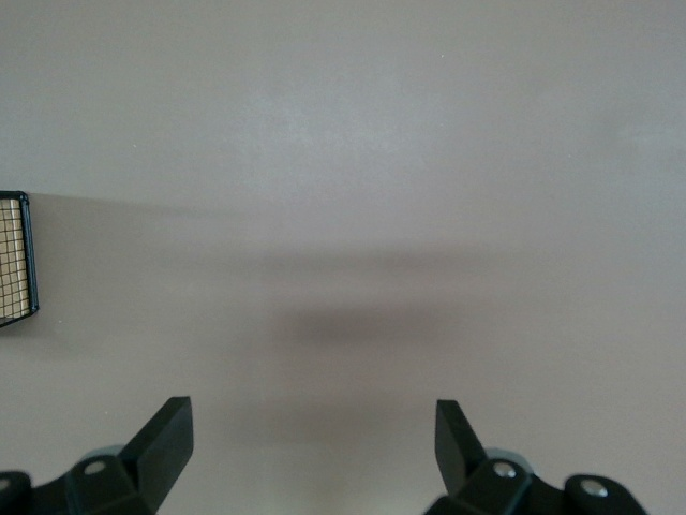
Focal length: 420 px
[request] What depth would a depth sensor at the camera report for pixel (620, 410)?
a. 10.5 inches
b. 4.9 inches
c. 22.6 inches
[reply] c
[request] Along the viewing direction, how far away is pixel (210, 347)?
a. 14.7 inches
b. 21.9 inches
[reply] b
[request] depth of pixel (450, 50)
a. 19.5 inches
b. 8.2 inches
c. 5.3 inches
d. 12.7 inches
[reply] a
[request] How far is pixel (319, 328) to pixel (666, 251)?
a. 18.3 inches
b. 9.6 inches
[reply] a
